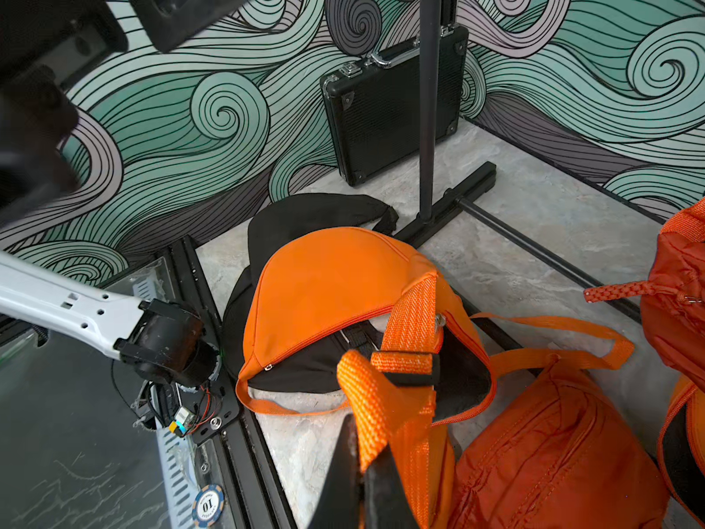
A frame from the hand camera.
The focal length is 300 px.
Q: i need the depth for point 104,231
A: Estimated at 22.4 inches.
Q: Can you estimate how far the orange-and-black bag seen at 328,284 is from point 488,498?
A: 12.2 inches
Q: How do the orange-and-black bag seen at 328,284 and the rust-orange bag seen at 557,457 compare, which is closer to the camera?
A: Pretty sure it's the rust-orange bag.
Q: Point 273,88 and point 510,478: which of them is farther from the lens?
A: Point 273,88 is deeper.
Q: Is distance camera to point 488,498 smaller than 20 inches? Yes or no?
A: yes
